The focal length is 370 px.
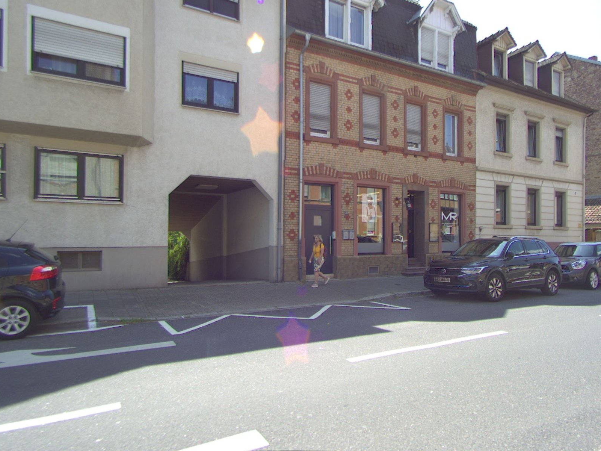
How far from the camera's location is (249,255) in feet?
45.3

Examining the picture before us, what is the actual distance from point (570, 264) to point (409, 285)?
17.6 ft

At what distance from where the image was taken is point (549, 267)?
1110 centimetres

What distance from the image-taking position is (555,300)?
986cm

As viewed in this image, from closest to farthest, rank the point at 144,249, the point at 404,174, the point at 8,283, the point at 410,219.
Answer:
the point at 8,283 → the point at 144,249 → the point at 404,174 → the point at 410,219

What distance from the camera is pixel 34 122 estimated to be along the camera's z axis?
832cm

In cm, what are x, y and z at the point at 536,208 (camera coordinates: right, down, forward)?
(1182, -83, 1882)

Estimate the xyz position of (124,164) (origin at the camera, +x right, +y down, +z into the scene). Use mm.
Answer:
(-4693, -1576, 9770)

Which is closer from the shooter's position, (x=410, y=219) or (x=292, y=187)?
(x=292, y=187)

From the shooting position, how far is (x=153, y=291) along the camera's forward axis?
9.63m

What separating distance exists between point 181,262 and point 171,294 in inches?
540

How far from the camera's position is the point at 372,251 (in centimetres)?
1397

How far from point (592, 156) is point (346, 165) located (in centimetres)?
2613

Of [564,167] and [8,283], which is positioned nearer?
[8,283]

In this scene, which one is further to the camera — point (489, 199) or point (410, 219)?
point (489, 199)

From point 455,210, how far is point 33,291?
50.9ft

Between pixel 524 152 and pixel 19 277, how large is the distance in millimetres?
21331

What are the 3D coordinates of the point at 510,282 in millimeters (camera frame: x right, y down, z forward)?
(5542, 1455, 9873)

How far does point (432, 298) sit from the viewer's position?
9958mm

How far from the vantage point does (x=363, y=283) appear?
1197 cm

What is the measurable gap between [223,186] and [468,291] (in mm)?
9141

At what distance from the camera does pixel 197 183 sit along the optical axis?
42.1ft

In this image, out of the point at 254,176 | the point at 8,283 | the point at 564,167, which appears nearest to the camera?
the point at 8,283
